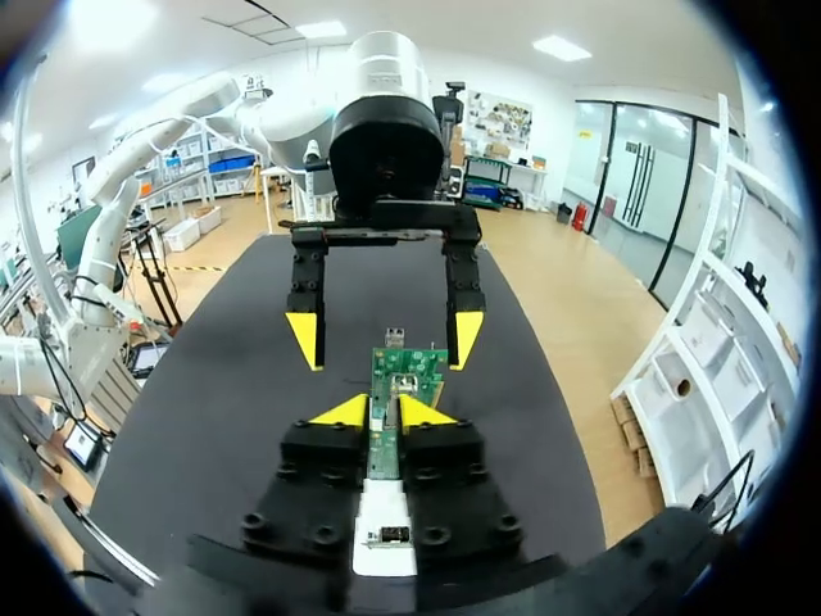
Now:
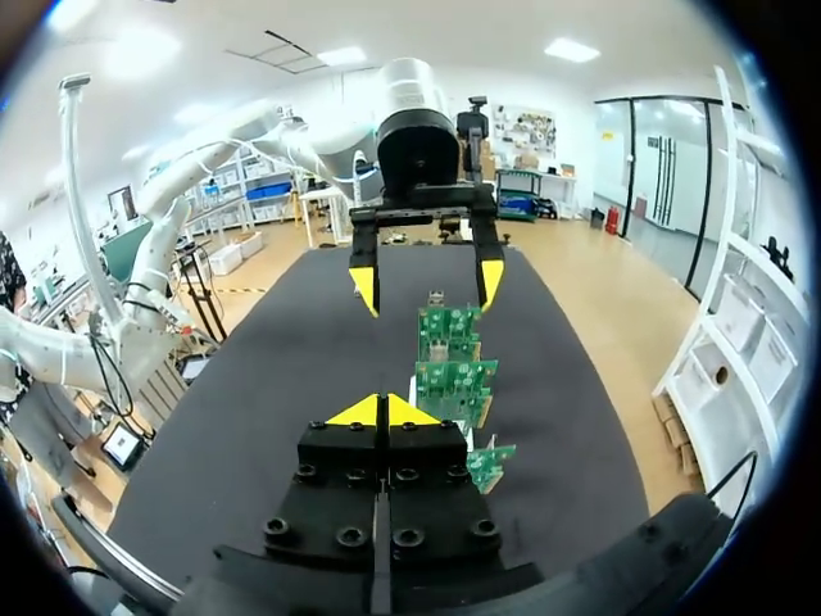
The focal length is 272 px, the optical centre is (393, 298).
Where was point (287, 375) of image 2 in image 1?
[233, 391]
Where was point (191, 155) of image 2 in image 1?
[142, 133]
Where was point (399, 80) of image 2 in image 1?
[374, 56]
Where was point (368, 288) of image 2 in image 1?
[309, 336]
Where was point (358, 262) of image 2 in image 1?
[298, 303]
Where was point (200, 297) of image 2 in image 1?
[154, 278]
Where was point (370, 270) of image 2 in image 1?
[311, 316]
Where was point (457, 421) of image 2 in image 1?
hidden
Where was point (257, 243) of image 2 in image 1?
[216, 217]
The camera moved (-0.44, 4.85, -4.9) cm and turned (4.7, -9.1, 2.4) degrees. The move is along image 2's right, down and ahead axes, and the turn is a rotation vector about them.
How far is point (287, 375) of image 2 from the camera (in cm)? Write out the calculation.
Same point in image 1: (233, 391)
Lens distortion: too large to triangulate
Depth by eye ≈ 39.2 cm
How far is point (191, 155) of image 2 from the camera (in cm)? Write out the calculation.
Same point in image 1: (142, 133)
Lens distortion: too large to triangulate
Depth by eye ≈ 48.7 cm
